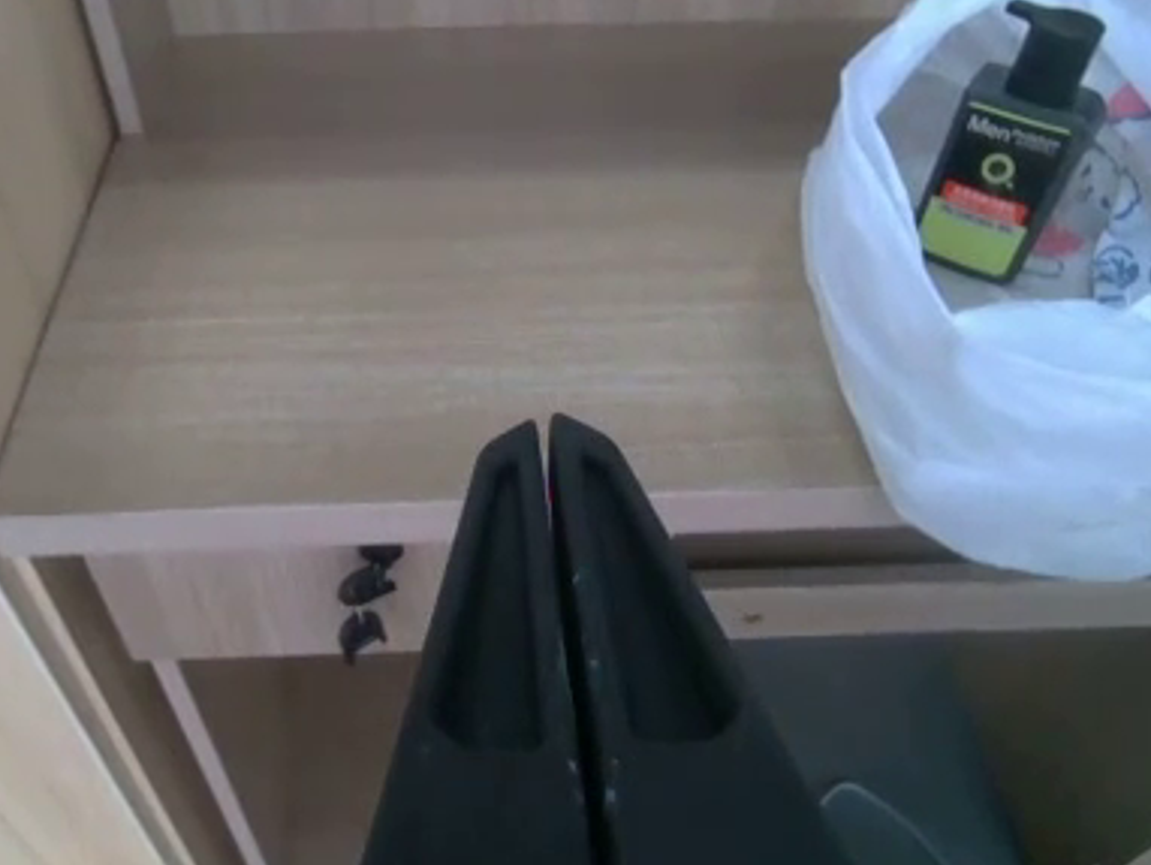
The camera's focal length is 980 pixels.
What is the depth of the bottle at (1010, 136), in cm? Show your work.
Actual span ≈ 6.4 cm
Endpoints: (959, 111), (1075, 169)
Span in the image = sqrt((1075 - 959)^2 + (169 - 111)^2) = 130 px
Distance from the camera = focal length * actual span / span in the image = 980 * 6.4 / 130 = 48.2 cm
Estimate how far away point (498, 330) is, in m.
0.521
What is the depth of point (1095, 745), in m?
0.918
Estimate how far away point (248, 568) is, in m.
0.490
